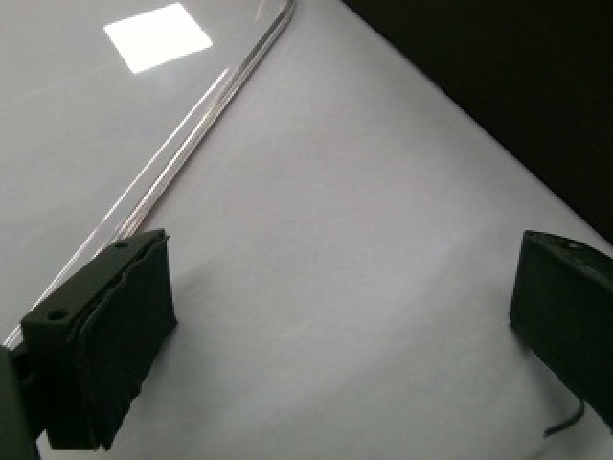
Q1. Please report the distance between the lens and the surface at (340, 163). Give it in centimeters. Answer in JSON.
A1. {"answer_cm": 12.4}

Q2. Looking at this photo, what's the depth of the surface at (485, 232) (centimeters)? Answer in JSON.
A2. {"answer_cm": 11.3}

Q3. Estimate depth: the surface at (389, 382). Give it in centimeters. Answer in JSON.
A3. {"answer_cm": 9.6}

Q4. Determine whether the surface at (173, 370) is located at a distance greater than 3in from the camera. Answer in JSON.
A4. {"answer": true}

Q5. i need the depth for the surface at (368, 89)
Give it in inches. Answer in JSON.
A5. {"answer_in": 5.4}

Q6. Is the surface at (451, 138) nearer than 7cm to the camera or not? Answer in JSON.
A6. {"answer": false}

